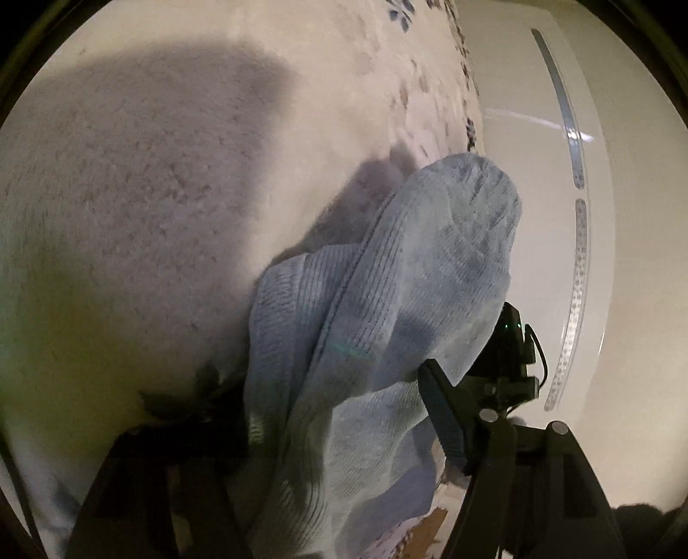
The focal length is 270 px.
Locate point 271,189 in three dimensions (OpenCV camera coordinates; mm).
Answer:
(-22, -31, 75)

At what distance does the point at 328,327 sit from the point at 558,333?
78.3cm

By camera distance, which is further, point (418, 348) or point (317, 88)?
point (418, 348)

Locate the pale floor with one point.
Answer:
(637,258)

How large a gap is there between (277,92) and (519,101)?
811 mm

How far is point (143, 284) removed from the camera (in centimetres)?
4.8

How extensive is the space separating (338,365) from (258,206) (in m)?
0.06

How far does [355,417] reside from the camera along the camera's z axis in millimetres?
97

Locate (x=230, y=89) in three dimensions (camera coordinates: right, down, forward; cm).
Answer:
(-3.2, -5.6, 5.2)

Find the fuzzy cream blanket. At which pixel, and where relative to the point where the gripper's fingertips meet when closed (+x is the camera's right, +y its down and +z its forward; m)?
(151, 207), offset (-0.043, -0.054, -0.085)

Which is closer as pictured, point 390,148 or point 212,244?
point 212,244

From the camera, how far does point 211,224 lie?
0.06 metres

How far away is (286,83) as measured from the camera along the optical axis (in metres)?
0.07

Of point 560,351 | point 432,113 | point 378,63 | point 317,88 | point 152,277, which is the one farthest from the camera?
point 560,351

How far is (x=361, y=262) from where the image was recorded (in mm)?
93

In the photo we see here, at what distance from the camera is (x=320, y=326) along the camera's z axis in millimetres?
89

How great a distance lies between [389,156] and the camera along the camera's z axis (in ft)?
0.43

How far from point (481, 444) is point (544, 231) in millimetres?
708

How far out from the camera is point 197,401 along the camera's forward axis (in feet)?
0.21

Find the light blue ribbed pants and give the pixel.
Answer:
(387, 275)
